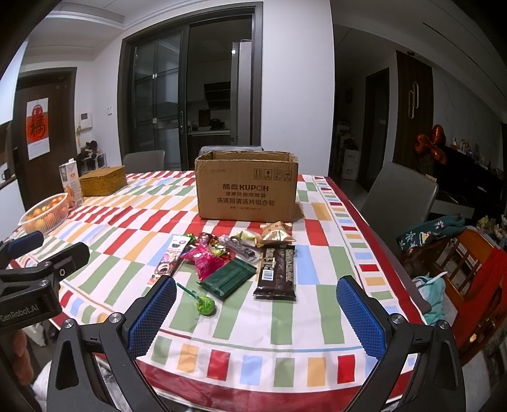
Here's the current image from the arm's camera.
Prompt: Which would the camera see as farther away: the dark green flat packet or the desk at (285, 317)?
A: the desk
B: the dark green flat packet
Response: B

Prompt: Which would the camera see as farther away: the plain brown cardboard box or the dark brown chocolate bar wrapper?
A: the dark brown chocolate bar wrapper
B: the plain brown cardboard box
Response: B

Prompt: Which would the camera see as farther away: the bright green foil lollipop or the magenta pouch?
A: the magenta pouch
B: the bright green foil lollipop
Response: A

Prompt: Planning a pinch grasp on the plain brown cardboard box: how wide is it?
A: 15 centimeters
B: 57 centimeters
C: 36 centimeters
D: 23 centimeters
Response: D

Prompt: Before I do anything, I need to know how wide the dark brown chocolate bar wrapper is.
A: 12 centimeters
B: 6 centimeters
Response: B

